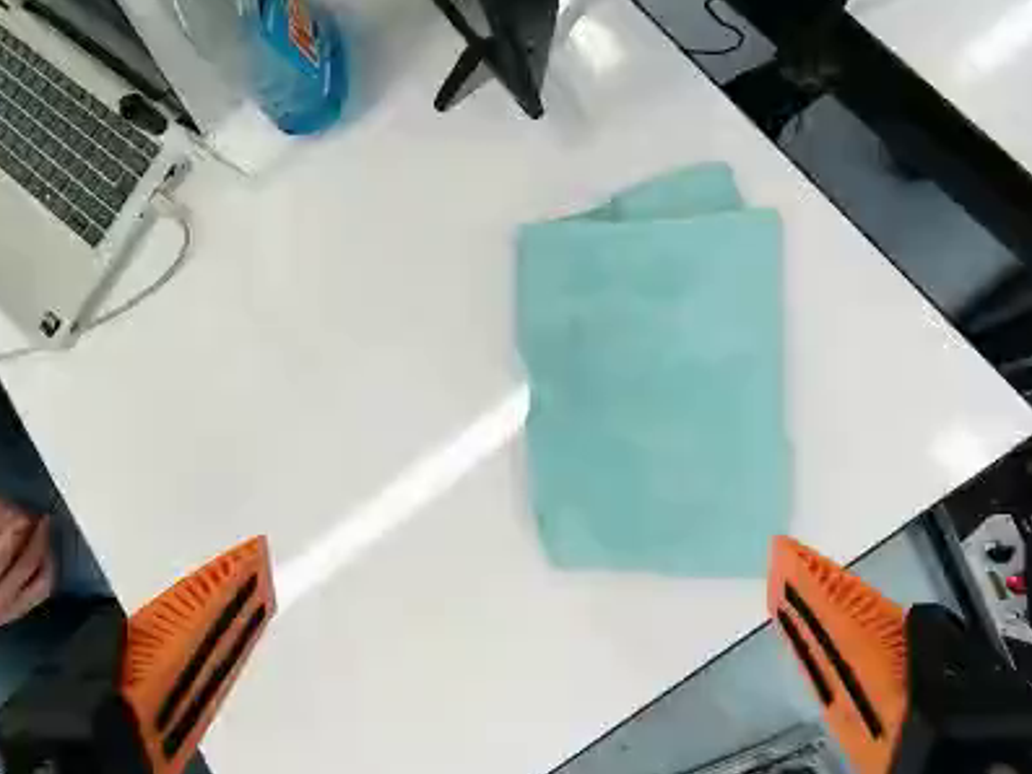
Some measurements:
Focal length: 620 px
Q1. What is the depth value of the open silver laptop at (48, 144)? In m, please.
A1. 0.549 m

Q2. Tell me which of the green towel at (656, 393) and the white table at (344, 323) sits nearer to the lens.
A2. the green towel

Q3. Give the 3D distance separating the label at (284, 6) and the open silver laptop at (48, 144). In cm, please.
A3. 29.3 cm

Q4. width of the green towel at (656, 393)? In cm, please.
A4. 16.4 cm

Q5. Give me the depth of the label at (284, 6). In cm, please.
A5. 41.7 cm

